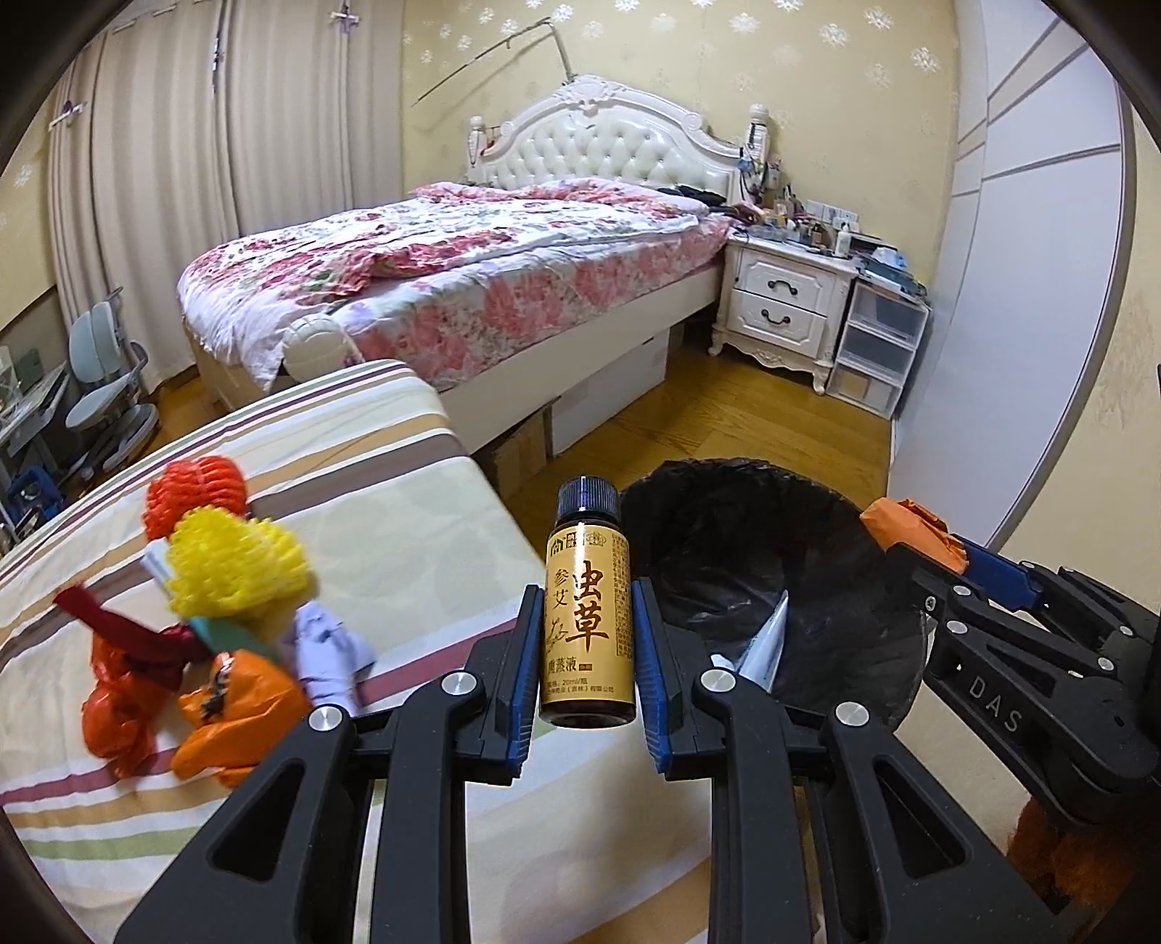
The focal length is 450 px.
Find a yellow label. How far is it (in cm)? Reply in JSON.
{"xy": [586, 575], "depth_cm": 10.8}
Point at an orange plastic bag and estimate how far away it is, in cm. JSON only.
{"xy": [892, 522], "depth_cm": 14.9}
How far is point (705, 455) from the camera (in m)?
1.294
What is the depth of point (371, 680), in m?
0.155
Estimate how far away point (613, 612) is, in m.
0.103
